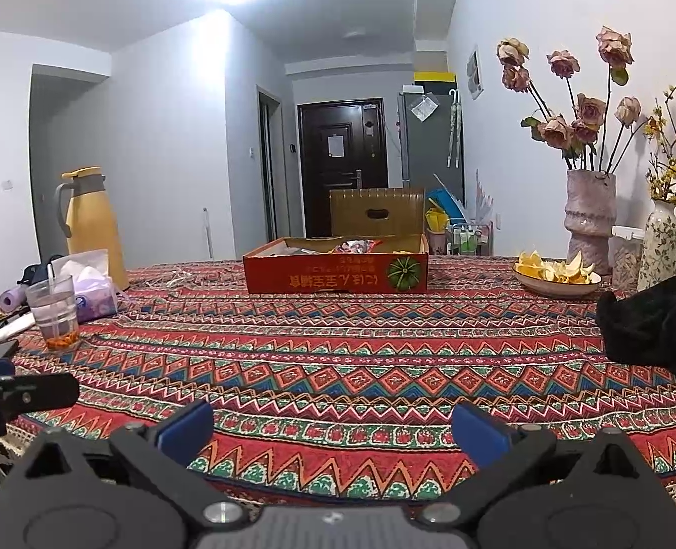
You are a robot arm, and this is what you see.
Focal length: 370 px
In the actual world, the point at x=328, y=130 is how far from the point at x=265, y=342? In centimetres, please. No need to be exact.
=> 490
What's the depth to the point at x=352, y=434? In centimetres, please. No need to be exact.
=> 27
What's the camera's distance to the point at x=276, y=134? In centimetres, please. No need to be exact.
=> 431
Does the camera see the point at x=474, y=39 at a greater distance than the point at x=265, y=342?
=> Yes.
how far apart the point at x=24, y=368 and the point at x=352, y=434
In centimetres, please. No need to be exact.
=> 48
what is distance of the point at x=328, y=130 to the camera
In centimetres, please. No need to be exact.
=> 488
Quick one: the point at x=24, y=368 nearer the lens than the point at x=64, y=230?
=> Yes.
